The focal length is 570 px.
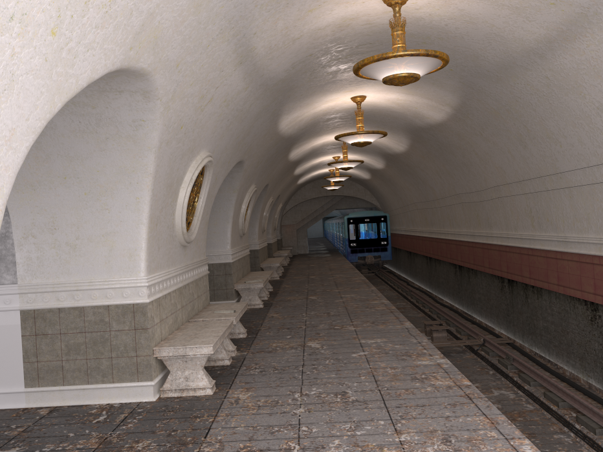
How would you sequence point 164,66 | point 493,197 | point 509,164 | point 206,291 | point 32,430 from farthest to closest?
point 493,197, point 509,164, point 206,291, point 32,430, point 164,66

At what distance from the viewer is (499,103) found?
8.80 m

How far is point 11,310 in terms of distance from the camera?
5.67 meters

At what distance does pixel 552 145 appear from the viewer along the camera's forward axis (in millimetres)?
8382

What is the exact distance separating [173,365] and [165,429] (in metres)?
1.03

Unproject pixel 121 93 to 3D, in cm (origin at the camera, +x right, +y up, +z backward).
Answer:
(-146, 108, -464)

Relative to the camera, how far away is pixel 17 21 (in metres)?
2.58

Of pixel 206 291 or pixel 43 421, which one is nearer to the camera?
pixel 43 421

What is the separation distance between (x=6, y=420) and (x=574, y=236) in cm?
773

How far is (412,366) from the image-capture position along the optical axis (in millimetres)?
6366

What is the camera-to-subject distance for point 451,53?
7847 mm

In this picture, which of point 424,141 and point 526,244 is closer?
point 526,244

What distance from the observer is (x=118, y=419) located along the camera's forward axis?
16.8 feet

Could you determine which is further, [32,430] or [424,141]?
[424,141]

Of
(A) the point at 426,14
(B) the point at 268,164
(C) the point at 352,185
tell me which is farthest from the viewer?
(C) the point at 352,185

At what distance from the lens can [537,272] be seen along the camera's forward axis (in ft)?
33.3

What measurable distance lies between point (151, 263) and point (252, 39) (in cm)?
248

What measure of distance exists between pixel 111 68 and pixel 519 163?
7.93m

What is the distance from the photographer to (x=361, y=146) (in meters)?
10.9

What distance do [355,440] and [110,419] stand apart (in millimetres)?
2279

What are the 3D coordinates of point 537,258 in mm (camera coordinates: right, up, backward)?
(4137, -566, -10110)

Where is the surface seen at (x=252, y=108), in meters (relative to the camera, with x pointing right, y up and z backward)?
(-0.69, 1.64, -7.98)

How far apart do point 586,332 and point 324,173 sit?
62.7 feet
